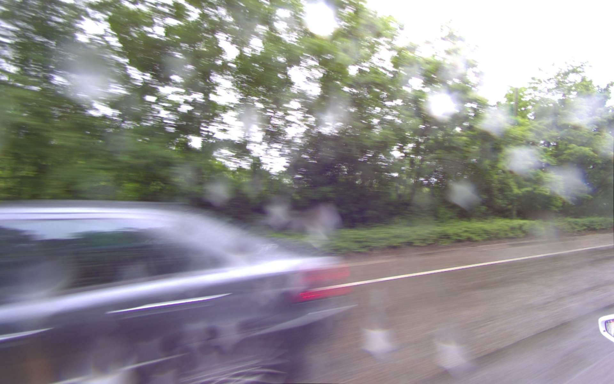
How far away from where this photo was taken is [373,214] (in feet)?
32.6

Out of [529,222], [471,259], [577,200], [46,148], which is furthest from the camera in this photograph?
[577,200]

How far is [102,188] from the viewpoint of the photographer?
615cm

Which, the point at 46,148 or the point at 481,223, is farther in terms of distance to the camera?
the point at 481,223

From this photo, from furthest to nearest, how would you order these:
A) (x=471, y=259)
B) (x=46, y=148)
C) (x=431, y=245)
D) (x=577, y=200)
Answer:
(x=577, y=200)
(x=431, y=245)
(x=471, y=259)
(x=46, y=148)

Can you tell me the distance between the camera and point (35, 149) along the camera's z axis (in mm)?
5513

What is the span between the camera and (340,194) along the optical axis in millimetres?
8294

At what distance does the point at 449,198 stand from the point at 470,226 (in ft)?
9.35

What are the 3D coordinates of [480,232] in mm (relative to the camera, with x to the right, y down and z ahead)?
(5364, 1154, 9853)

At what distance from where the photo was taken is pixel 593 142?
14381mm

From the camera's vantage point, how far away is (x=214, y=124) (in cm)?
1095

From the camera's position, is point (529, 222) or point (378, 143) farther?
point (529, 222)

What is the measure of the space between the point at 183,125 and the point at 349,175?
5435 mm

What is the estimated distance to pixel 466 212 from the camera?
458 inches

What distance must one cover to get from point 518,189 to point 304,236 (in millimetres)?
12927

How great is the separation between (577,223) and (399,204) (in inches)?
357

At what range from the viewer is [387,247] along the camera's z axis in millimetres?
7930

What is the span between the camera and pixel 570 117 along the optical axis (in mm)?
15513

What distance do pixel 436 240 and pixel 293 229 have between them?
731cm

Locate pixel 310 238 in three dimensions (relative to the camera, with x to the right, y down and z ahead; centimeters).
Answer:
(1, 35, 257)

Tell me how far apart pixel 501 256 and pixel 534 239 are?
376cm

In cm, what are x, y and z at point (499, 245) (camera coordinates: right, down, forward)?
(574, 147, 951)

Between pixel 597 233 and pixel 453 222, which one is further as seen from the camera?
pixel 597 233
